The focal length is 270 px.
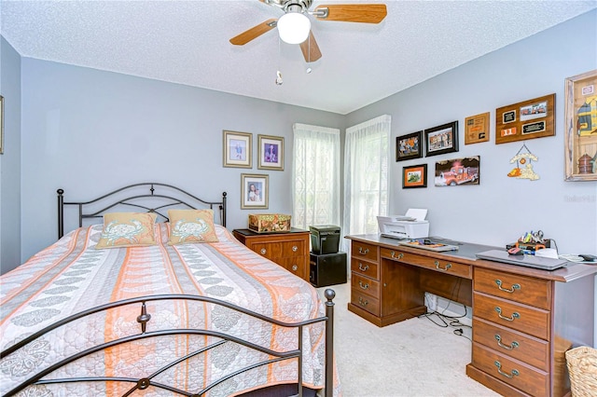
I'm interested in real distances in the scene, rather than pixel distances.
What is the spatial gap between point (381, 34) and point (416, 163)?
4.93 feet

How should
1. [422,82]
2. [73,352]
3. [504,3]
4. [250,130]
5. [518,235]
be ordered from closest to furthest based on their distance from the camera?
[73,352], [504,3], [518,235], [422,82], [250,130]

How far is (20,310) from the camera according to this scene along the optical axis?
104 centimetres

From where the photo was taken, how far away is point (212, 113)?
3.42 m

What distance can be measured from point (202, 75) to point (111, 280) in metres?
2.39

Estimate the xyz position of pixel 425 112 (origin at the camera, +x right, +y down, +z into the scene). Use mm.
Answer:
(1424, -965, 3021)

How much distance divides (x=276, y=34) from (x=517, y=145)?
7.23ft

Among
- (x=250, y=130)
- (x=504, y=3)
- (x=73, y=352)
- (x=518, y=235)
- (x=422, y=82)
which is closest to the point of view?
(x=73, y=352)

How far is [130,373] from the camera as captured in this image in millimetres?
1005

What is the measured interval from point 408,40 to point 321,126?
6.55 feet

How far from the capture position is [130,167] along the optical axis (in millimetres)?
3029

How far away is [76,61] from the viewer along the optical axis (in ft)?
8.84

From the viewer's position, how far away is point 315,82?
3170mm

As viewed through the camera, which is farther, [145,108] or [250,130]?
[250,130]

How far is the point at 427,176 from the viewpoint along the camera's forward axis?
2998 millimetres

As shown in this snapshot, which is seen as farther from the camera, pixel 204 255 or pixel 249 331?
pixel 204 255

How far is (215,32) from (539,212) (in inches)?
116

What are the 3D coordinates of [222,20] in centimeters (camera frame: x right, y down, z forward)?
(-57, -135, 204)

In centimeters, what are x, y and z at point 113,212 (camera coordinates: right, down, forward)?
(-195, 15, 285)

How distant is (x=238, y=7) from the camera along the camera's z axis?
190cm

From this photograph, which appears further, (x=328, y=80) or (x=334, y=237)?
(x=334, y=237)

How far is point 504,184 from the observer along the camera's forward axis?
91.8 inches

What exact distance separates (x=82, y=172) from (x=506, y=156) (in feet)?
13.4
